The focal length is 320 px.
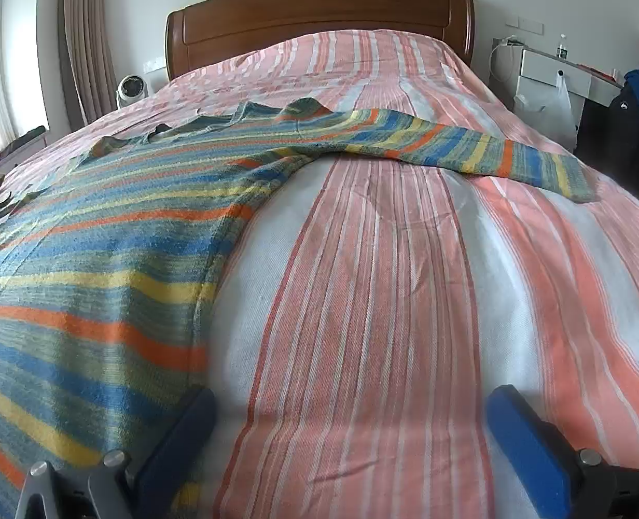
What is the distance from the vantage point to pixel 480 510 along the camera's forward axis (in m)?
0.059

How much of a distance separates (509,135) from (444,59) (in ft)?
4.008

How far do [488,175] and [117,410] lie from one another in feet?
0.874

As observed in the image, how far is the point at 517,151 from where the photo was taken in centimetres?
26.1

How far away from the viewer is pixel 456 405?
8.7cm

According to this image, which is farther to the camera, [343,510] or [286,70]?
[286,70]

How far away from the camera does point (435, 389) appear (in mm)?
91

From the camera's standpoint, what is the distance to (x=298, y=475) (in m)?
0.076

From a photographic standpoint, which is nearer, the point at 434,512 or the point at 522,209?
the point at 434,512

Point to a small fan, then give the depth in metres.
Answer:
[128, 89], 1.691 metres

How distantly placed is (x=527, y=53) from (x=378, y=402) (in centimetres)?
169.9

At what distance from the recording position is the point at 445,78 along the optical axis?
108.4 centimetres

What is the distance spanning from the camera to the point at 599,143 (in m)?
1.115

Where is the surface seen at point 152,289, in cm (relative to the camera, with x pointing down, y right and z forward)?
(1.1, -7.5, 12.8)

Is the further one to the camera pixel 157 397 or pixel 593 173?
pixel 593 173

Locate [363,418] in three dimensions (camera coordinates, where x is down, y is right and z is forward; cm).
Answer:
(4.8, 1.3, 8.8)

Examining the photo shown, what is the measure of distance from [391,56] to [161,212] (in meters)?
1.401

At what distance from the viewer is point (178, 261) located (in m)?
0.144

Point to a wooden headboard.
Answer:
(320, 19)
